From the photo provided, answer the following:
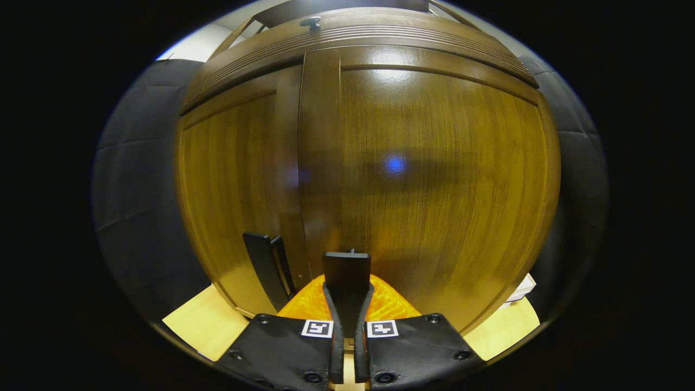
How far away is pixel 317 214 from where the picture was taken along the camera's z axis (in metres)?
0.141

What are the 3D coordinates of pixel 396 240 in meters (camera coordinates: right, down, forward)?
(0.040, 0.039, 0.138)

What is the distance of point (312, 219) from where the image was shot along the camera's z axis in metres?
0.143

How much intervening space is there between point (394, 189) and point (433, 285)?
128 millimetres

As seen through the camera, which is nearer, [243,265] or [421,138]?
[421,138]

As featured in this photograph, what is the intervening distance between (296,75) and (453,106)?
0.131m

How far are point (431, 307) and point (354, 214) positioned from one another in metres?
0.171

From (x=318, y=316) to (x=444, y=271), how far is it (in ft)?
0.433

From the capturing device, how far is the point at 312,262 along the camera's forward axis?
15.7 cm

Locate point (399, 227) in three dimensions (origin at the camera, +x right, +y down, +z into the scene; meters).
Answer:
(0.041, 0.025, 0.134)

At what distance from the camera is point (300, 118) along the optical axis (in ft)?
0.385

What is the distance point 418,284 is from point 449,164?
13.6cm

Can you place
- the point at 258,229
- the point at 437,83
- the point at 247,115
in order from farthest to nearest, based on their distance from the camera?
1. the point at 258,229
2. the point at 247,115
3. the point at 437,83

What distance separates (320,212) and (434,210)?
92 mm

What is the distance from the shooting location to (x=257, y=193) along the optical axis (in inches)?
5.73

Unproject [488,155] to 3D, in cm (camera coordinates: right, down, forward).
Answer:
(11.2, -4.0, 10.1)

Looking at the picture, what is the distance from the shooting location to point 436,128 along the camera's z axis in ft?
0.345

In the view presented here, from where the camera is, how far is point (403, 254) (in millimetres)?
142

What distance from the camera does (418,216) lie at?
0.423ft

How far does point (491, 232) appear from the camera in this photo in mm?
120

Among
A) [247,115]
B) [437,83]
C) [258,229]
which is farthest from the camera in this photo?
[258,229]

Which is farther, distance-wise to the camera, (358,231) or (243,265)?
(243,265)
